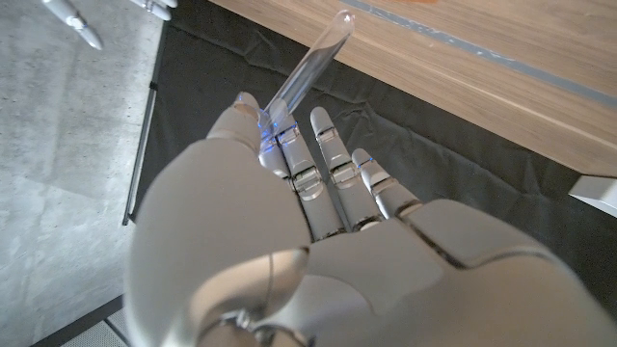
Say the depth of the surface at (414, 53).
Approx. 0.350 m
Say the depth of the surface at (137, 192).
Approx. 0.945 m
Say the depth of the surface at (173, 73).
Approx. 0.805 m
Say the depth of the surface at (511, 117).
Approx. 0.379 m
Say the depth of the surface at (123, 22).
Approx. 0.724 m
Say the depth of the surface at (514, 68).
Approx. 0.267 m
